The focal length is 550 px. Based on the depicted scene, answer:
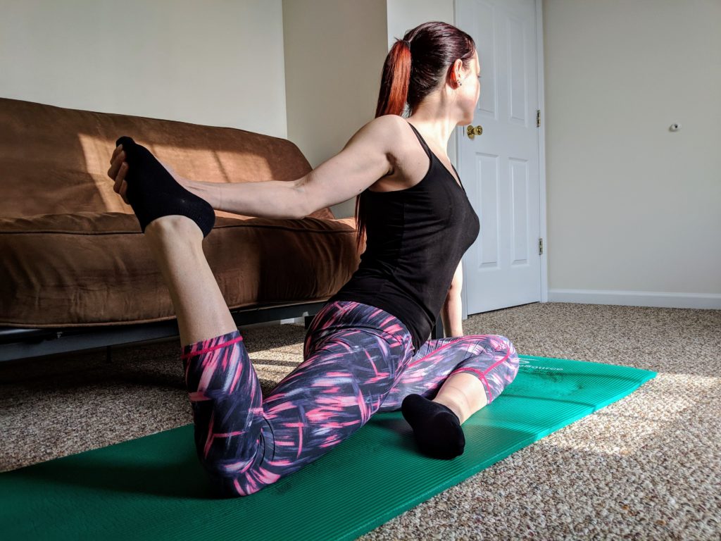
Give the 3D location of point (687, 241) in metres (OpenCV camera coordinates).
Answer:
(1.84, -0.16, 3.07)

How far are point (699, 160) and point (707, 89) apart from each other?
39 cm

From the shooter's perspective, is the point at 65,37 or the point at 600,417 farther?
the point at 65,37

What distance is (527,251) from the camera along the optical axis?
3482 mm

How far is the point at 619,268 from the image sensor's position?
132 inches

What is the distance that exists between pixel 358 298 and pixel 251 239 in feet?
2.01

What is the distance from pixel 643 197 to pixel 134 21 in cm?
291

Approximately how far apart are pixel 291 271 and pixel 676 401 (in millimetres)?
1060

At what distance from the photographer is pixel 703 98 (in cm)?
300

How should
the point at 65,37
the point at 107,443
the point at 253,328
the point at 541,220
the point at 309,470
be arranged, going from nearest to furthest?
the point at 309,470
the point at 107,443
the point at 65,37
the point at 253,328
the point at 541,220

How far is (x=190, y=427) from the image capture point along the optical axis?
3.97 ft

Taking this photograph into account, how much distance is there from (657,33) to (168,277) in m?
3.40

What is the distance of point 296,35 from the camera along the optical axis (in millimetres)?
3094

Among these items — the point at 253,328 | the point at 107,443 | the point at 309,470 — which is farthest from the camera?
the point at 253,328

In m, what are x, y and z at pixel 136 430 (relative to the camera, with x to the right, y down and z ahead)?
(-0.50, 0.36, 1.23)

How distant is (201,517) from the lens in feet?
2.48

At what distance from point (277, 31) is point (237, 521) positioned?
298cm

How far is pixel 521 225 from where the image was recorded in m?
3.44

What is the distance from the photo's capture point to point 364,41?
272cm

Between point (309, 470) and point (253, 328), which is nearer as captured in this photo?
point (309, 470)

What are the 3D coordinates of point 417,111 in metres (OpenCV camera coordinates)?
(0.12, -0.34, 1.18)

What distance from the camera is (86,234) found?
50.4 inches

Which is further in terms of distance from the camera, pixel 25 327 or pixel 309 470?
pixel 25 327
